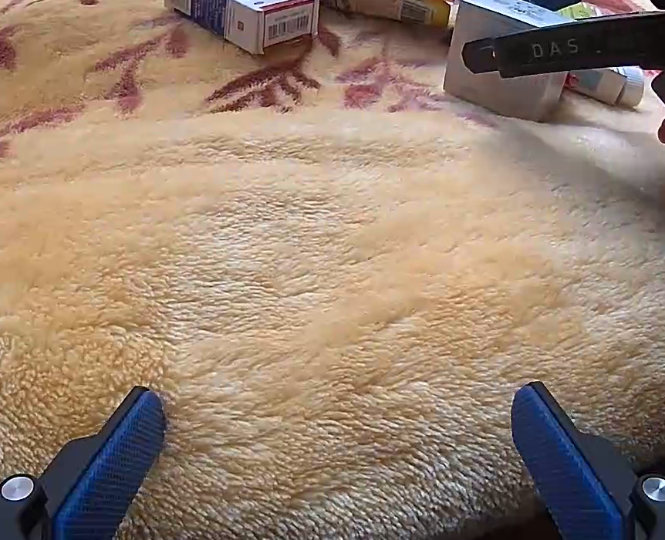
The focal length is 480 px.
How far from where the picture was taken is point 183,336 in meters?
0.12

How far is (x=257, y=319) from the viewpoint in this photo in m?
0.13

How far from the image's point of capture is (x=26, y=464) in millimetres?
99

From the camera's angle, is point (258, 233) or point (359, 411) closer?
point (359, 411)

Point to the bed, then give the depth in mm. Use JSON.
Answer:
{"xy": [296, 265], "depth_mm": 144}

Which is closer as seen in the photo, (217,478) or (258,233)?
(217,478)

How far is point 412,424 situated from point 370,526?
0.099 ft

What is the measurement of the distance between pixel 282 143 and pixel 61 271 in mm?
99

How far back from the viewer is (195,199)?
0.16 metres

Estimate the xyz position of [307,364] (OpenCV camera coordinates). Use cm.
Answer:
(-0.7, 2.5, 12.5)

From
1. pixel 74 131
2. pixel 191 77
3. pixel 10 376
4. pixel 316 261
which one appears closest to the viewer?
pixel 10 376

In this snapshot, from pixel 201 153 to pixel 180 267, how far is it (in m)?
0.06

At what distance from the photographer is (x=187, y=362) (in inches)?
4.76

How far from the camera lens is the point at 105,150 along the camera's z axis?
0.18 metres

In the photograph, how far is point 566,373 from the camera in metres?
0.12

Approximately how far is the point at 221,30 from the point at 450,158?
0.605ft

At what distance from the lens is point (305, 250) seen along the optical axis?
0.486ft

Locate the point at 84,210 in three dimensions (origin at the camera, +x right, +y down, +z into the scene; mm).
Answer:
(-86, -20, 147)
